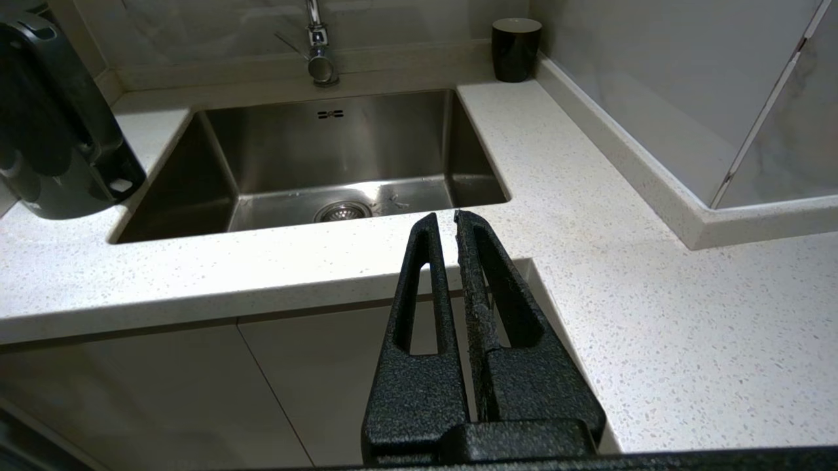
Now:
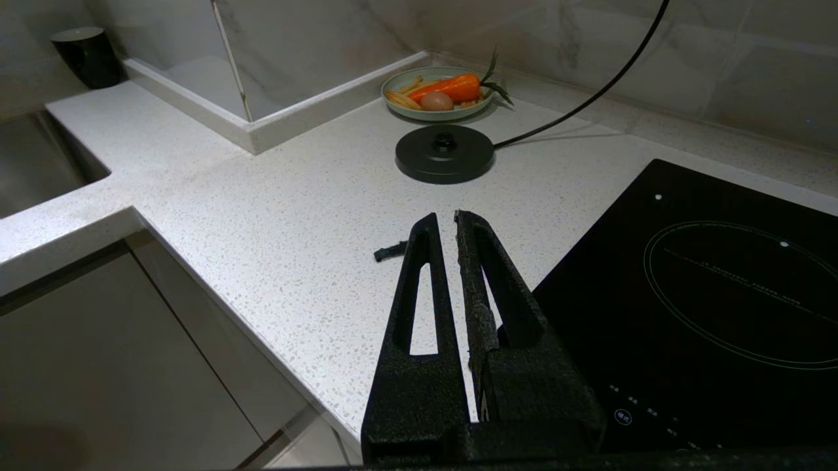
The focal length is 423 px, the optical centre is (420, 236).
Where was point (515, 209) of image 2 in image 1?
[774, 291]
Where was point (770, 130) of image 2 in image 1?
out of view
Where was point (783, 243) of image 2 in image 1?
out of view
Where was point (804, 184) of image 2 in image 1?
out of view
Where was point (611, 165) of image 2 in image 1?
out of view
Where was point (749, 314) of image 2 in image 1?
out of view
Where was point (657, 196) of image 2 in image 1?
out of view
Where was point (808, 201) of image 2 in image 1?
out of view
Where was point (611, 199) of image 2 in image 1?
out of view
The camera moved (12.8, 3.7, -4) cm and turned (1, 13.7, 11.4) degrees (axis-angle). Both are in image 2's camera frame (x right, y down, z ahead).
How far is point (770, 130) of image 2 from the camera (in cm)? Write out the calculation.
Match in image 1: out of view, so can't triangulate
Depth ~ 53.4 cm
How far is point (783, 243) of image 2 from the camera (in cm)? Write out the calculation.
Match in image 1: out of view, so can't triangulate
Depth ~ 44.9 cm
